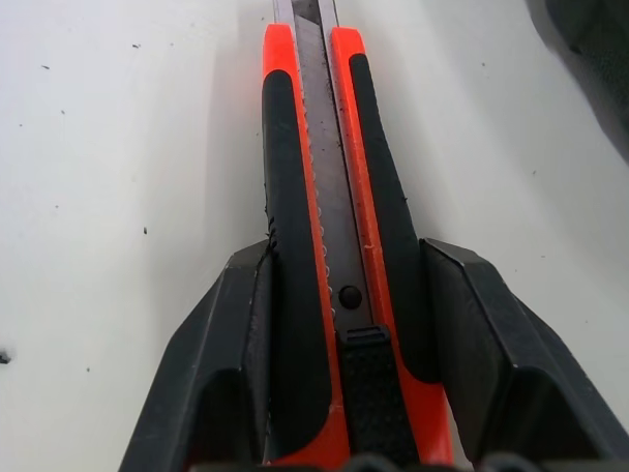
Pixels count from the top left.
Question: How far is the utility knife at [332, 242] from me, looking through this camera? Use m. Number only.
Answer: 0.093

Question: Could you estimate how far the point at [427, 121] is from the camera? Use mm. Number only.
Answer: 111

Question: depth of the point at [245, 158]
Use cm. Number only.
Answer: 10.8

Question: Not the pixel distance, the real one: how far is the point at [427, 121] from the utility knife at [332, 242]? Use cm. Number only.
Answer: 4.6

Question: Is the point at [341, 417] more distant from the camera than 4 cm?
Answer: Yep.

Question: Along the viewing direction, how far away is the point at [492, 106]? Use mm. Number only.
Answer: 115

